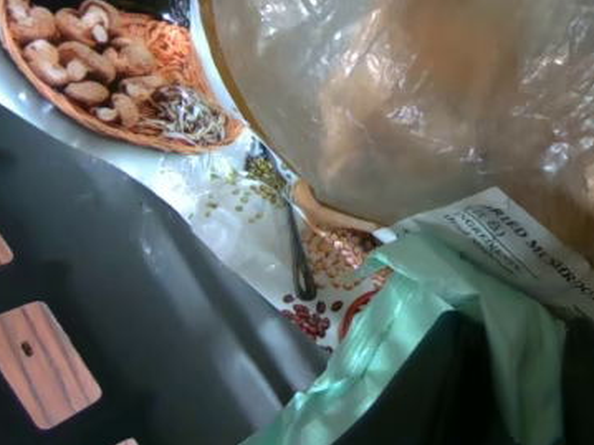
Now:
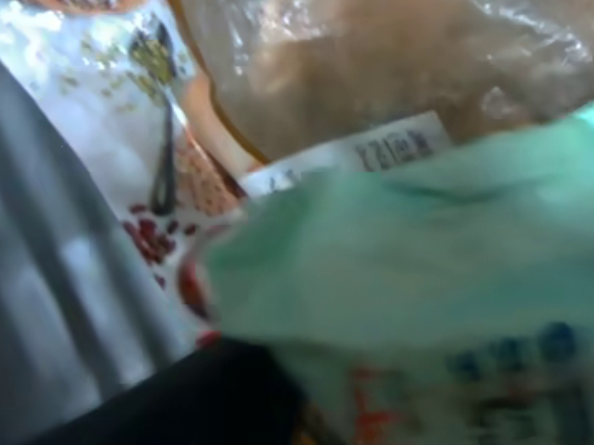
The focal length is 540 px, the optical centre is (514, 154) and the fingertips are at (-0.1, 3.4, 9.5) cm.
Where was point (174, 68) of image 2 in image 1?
[282, 176]
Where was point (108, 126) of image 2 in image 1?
[244, 236]
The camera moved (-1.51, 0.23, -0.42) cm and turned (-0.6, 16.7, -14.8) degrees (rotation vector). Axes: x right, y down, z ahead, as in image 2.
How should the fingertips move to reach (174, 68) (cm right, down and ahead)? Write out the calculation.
In image 1: (282, 176)
Lens distortion: small
Without the rotation = (282, 176) rotated by (0.6, -16.7, 14.8) degrees = (67, 79)
Disparity in x = 67 - 174 = -107 px
Pixels from centre = 67 - 514 = -447 px
Depth = (focal length * move right - pixels from centre * move ahead) / disparity = (540 * (-1.51) - (-447) * (-0.42)) / (-107) = (-815.4 - 187.74) / (-107) = -1003.14 / (-107) = 9.4 cm
Right of the camera = (x - centre x) * depth / focal length = (174 - 514) * 9.4 / 540 = -5.9 cm
Down from the camera = (y - centre y) * depth / focal length = (68 - 154) * 9.4 / 540 = -1.5 cm
Offset = (right, down, depth) - fingertips = (-5.9, -1.5, 9.4) - (-0.1, 3.4, 9.5) = (-5.8, -4.9, -0.1) cm
Between the fingers? no
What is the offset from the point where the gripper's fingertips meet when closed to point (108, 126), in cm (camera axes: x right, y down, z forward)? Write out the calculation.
In image 1: (244, 236)
Lens distortion: small
Without the rotation = (244, 236) rotated by (0.6, -16.7, 14.8) degrees = (-8, 137)
Disparity in x = -8 - 108 = -116 px
Pixels from centre = -8 - 514 = -522 px
Depth = (focal length * move right - pixels from centre * move ahead) / disparity = (540 * (-1.51) - (-522) * (-0.42)) / (-116) = (-815.4 - 219.24) / (-116) = -1034.64 / (-116) = 8.9 cm
Right of the camera = (x - centre x) * depth / focal length = (108 - 514) * 8.9 / 540 = -6.7 cm
Down from the camera = (y - centre y) * depth / focal length = (126 - 154) * 8.9 / 540 = -0.5 cm
Offset = (right, down, depth) - fingertips = (-6.7, -0.5, 8.9) - (-0.1, 3.4, 9.5) = (-6.6, -3.9, -0.6) cm
Between the fingers? no
